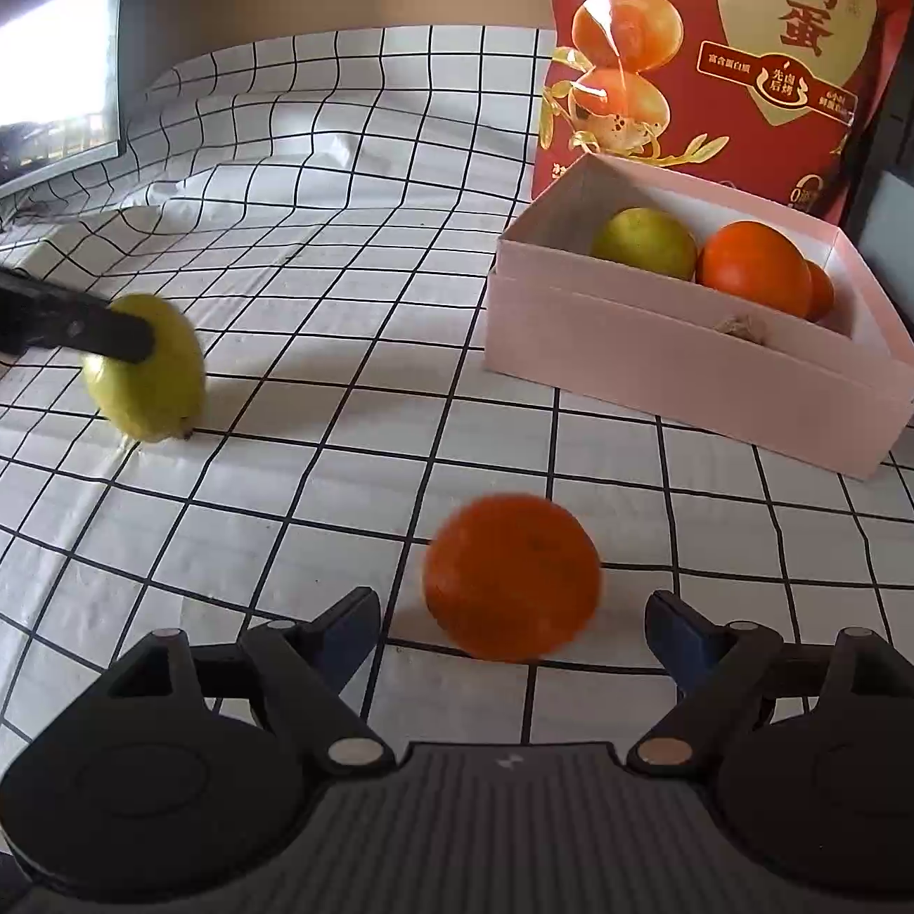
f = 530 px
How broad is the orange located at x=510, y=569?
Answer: approximately 4.4 centimeters
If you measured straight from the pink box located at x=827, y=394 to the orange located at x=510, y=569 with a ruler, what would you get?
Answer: approximately 16.4 centimeters
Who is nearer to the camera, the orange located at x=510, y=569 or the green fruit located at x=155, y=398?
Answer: the orange
